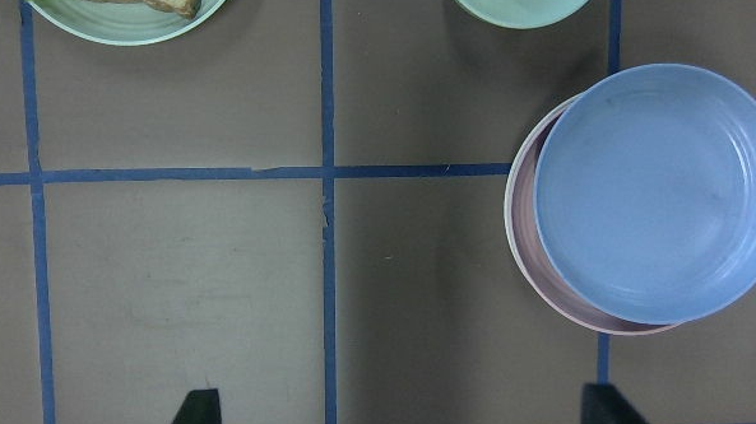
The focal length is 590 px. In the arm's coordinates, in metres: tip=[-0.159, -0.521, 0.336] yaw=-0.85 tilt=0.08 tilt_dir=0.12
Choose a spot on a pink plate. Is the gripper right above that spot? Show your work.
Pink plate: pixel (536, 268)
Going straight down, the gripper lands at: (350, 237)
Offset right in the image ≈ 0.155 m
Offset up in the image ≈ -0.027 m
Image right, in the arm's axes = (cos(yaw), sin(yaw)) = (cos(-0.85), sin(-0.85)) = (0.660, -0.751)
Image up, in the arm's axes = (-sin(yaw), cos(yaw)) = (0.751, 0.660)
Move = offset right × image right + offset up × image up = 0.155 × (0.660, -0.751) + (-0.027) × (0.751, 0.660) = (0.082, -0.134) m
Target = tip + move = (-0.159, -0.521) + (0.082, -0.134) = (-0.077, -0.655) m
Distance to move = √(0.082² + (-0.134)²) = 0.157 m
Lined up (within 0.02 m)? 0.157 ≥ 0.02, so no
